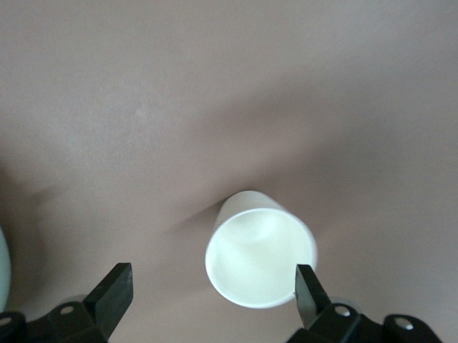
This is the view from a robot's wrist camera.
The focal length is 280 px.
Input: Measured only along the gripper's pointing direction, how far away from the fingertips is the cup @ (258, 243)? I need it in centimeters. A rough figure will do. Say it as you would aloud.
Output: Eleven centimetres
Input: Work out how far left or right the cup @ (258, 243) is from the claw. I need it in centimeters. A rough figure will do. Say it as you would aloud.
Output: Four centimetres to the right
